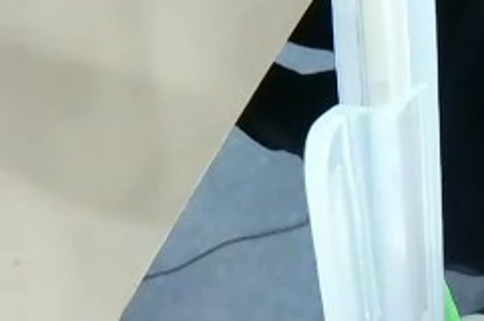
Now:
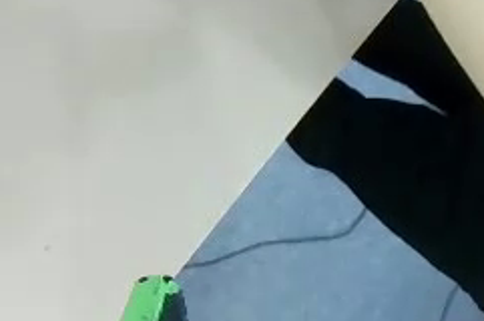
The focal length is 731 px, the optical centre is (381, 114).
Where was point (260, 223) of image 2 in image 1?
[220, 223]
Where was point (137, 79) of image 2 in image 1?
[84, 83]
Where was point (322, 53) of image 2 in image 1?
[260, 36]
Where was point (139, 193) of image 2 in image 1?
[100, 196]
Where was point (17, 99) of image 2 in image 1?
out of view
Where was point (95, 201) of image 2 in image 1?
[58, 209]
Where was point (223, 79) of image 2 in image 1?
[167, 73]
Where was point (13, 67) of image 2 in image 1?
out of view
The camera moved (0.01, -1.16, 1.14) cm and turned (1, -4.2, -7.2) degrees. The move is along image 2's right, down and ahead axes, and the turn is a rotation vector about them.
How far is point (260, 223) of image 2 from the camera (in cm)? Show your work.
Match in image 1: (220, 223)
Lens distortion: small
With the camera's turn undone = (220, 223) rotated by (-1, 4.2, 7.2) degrees = (262, 217)
Disparity in y = 217 - 223 = -6 px, too small to triangulate
Estimated depth ~ 165.2 cm
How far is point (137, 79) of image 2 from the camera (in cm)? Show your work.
Match in image 1: (84, 83)
Lens distortion: too large to triangulate
Estimated depth ~ 45.5 cm
